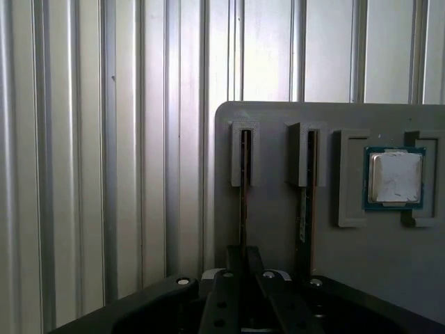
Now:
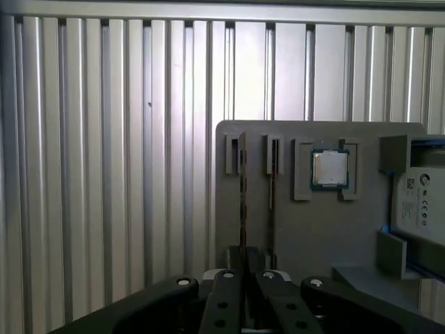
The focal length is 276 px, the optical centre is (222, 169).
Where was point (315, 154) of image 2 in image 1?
[372, 155]
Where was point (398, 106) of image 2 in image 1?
out of view
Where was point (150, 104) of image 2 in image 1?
[114, 76]
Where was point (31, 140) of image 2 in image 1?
out of view
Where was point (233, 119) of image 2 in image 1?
[242, 98]
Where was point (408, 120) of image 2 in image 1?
out of view
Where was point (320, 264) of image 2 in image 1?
hidden
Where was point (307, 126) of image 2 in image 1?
[360, 112]
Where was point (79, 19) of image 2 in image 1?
out of view
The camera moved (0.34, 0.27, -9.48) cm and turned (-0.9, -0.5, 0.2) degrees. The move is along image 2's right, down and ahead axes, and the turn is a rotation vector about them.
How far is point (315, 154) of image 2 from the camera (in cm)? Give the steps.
In image 1: (372, 155)
Lens distortion: small
Without the rotation = (372, 155) rotated by (0.9, 0.5, -0.2) degrees = (375, 150)
Parallax in x = 375 − 315 = 60 px
Pixels from centre = 375 − 222 = 153 px
Depth = (focal length × move right − pixels from centre × move ahead) / parallax = (276 × 0.34 − 153 × (-9.48)) / 60 = (93.84 − (-1450.44)) / 60 = 1544.28 / 60 = 25.7 cm
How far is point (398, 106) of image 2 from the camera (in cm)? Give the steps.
In image 1: out of view, so can't triangulate
Estimated depth ≈ 26.9 cm
